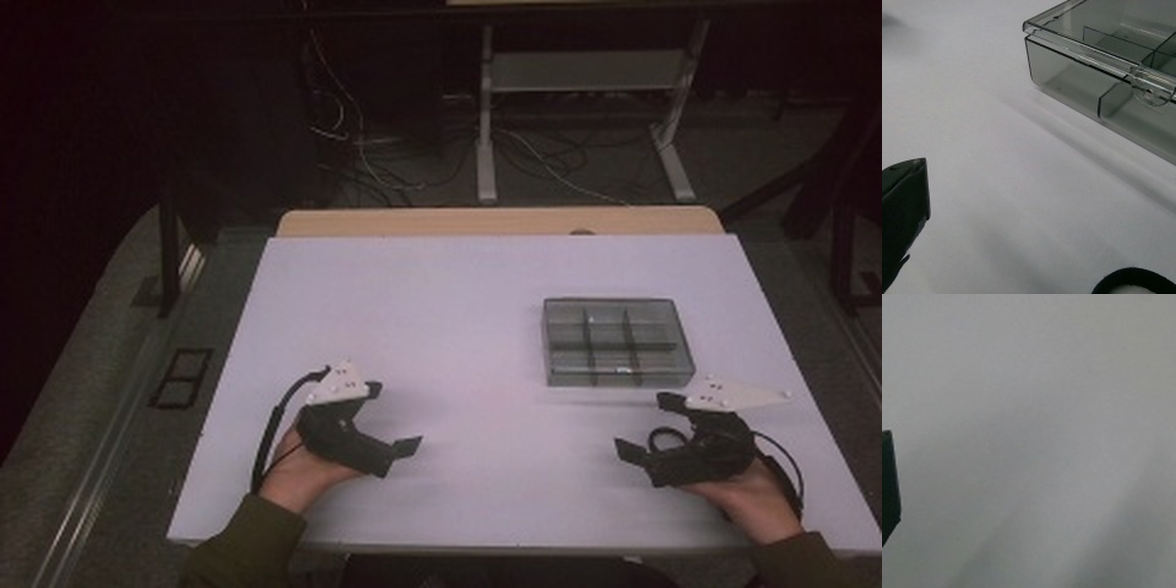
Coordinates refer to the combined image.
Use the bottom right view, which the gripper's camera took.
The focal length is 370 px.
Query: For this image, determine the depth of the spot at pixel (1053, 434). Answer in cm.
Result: 16.8 centimeters
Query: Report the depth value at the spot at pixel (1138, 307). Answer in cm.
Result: 22.8 centimeters
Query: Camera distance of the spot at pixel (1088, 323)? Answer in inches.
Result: 8.4 inches
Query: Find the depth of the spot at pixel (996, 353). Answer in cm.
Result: 19.4 centimeters
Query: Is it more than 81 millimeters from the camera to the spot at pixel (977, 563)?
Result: yes
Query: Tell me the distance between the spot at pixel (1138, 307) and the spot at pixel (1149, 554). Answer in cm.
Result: 15.6 centimeters
